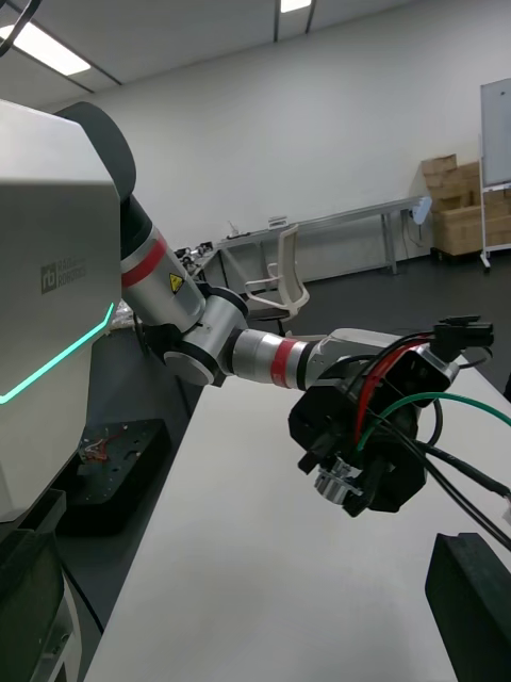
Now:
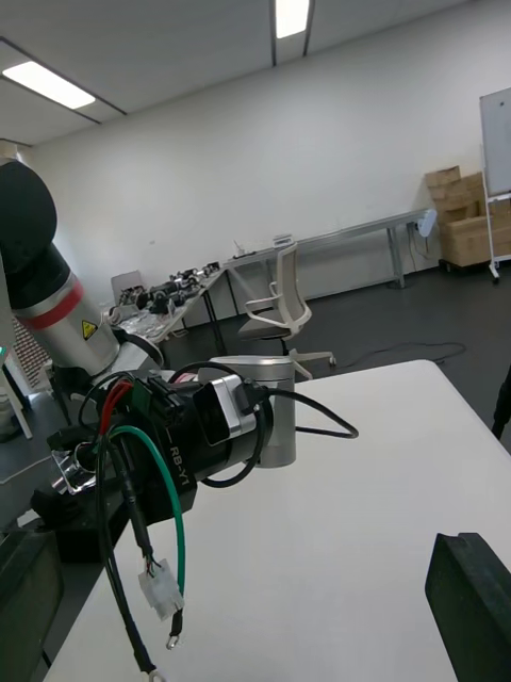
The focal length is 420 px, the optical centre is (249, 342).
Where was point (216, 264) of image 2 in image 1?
[209, 244]
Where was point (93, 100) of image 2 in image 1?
[88, 68]
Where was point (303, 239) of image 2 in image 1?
[299, 221]
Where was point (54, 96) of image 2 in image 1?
[48, 60]
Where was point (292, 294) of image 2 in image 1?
[291, 276]
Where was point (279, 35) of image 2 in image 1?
[283, 9]
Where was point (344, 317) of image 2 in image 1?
[337, 301]
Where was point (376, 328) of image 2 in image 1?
[369, 313]
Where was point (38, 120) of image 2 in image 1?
[29, 86]
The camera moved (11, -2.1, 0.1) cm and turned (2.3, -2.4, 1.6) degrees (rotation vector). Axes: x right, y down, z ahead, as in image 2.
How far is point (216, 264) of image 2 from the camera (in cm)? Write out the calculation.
Match in image 1: (209, 244)
Lens distortion: small
Without the rotation = (209, 244) rotated by (-2.3, 2.4, -1.6) degrees = (225, 263)
Shift in x = 225 - 216 = 9 px, too small to triangulate
Depth ≈ 484.6 cm
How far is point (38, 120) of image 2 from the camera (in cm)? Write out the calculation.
Match in image 1: (29, 86)
Lens distortion: small
Without the rotation = (29, 86) rotated by (-2.3, 2.4, -1.6) degrees = (49, 119)
Shift in x = 49 - 38 = 11 px
Pixels from centre = 49 - 249 = -200 px
Depth = (focal length · move right - pixels from centre · move ahead) / shift = (420 · 11 - (-200) · 0.1) / 11 = (4620 - (-20)) / 11 = 4640 / 11 = 421.8 cm
